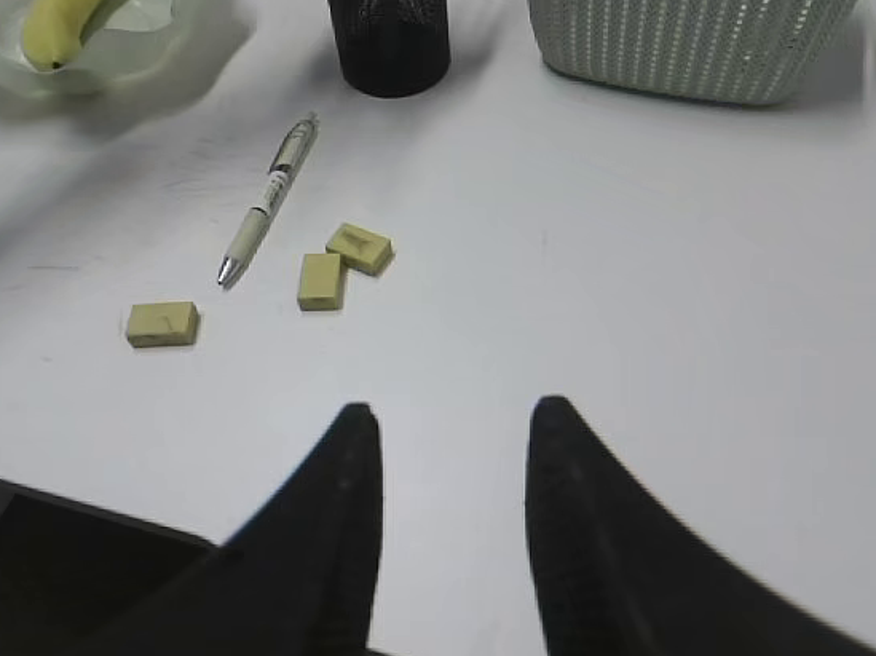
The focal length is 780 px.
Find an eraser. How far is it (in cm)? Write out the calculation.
Location: (321, 281)
Edges: (300, 280), (343, 284)
Size in pixels = √((343 - 300)² + (284 - 280)²) = 43 px
Actual size ≈ 2.2 cm
Distance = focal length · actual size / size in pixels = 780 · 2.2 / 43 = 39.9 cm
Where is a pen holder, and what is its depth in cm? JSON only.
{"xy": [385, 19], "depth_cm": 46.8}
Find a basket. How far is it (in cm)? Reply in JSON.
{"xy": [685, 19], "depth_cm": 43.6}
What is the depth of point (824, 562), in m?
0.311
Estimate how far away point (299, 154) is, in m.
0.474
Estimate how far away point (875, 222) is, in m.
0.417
